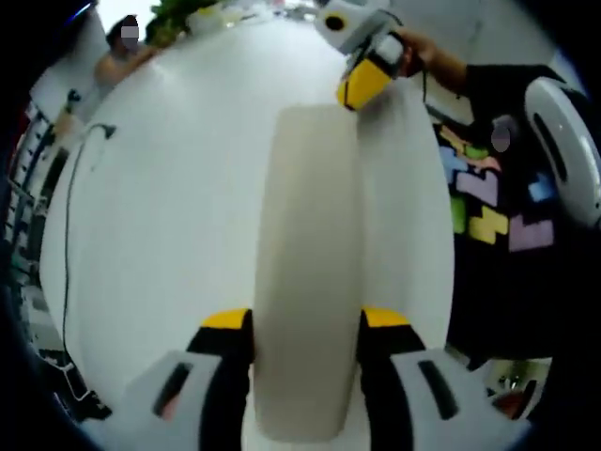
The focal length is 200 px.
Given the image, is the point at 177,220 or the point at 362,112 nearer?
the point at 177,220

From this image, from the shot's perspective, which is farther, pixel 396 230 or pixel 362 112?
pixel 362 112

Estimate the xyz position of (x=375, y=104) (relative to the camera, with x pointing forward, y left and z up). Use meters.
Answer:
(0.194, -0.082, 0.140)

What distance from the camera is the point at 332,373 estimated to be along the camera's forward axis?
0.084 m

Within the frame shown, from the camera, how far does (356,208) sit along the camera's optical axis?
0.378 ft

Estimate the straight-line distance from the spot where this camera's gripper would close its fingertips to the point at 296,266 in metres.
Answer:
0.033

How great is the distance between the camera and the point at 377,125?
182 millimetres

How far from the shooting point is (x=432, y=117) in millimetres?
295

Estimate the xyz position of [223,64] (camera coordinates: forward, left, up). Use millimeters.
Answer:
(260, 158, 302)

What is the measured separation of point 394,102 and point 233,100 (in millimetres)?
208

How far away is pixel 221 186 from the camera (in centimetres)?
16.5

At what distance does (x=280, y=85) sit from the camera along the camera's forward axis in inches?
8.40

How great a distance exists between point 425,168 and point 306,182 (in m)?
0.129

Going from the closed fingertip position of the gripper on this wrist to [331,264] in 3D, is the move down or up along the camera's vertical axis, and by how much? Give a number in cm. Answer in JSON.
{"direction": "up", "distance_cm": 2.7}

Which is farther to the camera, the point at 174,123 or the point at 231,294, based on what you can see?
the point at 174,123

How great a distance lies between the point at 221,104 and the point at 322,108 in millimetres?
161

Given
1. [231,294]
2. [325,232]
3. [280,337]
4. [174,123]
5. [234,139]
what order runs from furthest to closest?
[174,123], [234,139], [231,294], [325,232], [280,337]

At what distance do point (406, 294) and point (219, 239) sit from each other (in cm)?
15.4

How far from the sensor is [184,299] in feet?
0.437

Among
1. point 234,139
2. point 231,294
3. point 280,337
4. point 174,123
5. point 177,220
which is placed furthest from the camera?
point 174,123

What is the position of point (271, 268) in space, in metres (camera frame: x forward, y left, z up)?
(0.105, 0.019, -0.026)

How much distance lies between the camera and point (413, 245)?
5.52 inches

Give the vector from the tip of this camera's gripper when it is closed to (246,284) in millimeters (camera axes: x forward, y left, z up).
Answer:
(12, 42, 4)

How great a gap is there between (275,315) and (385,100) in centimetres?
25.5

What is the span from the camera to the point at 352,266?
0.344 feet

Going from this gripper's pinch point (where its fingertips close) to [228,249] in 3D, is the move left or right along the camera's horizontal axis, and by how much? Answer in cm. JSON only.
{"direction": "left", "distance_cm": 5.9}

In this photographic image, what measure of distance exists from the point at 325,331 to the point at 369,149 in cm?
15.7
